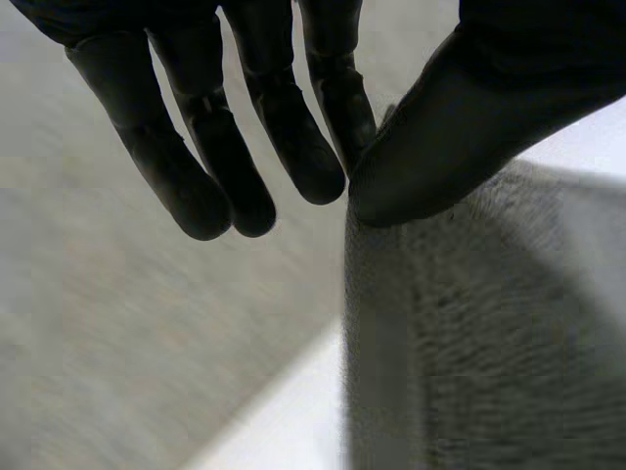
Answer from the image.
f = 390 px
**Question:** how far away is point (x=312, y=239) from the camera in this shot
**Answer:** 581mm.

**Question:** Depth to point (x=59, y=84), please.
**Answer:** 485mm.

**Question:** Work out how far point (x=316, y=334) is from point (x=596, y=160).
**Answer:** 435mm.

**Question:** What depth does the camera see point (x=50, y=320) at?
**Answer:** 489mm.

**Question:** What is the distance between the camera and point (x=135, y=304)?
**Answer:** 516mm.

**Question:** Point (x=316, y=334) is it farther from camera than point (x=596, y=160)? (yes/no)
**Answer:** Yes.

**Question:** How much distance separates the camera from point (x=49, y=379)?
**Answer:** 489mm.

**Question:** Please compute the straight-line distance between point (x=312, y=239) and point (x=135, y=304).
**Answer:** 262mm.

